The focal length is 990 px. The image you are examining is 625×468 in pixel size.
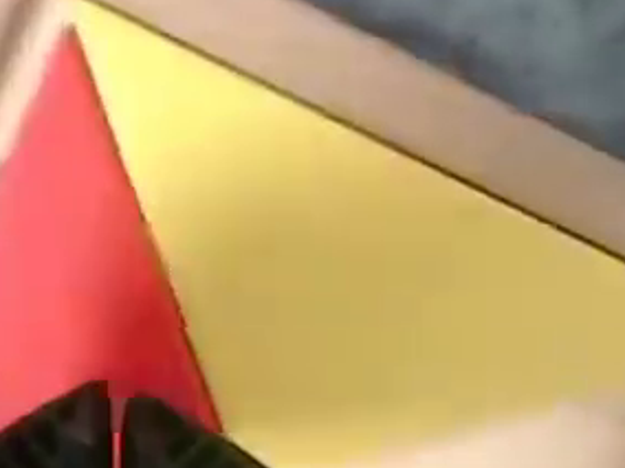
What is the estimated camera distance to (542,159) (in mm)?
125

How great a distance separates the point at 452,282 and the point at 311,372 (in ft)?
0.069

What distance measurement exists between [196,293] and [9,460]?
3.2cm

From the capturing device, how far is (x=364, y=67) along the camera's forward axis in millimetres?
120

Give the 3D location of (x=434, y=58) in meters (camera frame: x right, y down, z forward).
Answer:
(0.015, -0.022, 0.128)

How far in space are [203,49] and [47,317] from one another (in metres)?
0.040

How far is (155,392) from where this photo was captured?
5.05 inches

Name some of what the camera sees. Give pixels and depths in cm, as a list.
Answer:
- yellow triangle (346,266): 12.6 cm
- red triangle (29,299): 12.4 cm
- square wooden tray (368,82): 12.0 cm

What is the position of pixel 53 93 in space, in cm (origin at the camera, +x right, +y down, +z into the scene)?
(-3.1, -1.7, 11.6)

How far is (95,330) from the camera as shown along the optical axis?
12.5cm

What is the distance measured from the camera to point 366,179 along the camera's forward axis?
0.403 feet

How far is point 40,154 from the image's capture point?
118mm

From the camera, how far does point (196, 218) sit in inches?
4.78

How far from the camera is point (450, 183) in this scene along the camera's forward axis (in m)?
0.124
